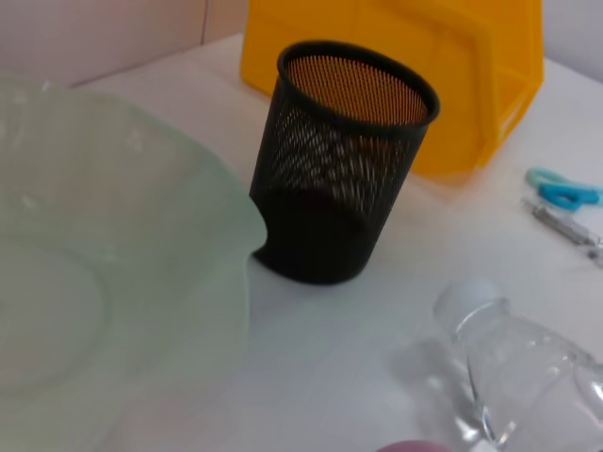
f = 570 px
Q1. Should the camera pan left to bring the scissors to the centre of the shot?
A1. No.

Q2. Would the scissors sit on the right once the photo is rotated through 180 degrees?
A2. No.

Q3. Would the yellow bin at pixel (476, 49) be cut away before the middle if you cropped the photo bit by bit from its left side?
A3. No.

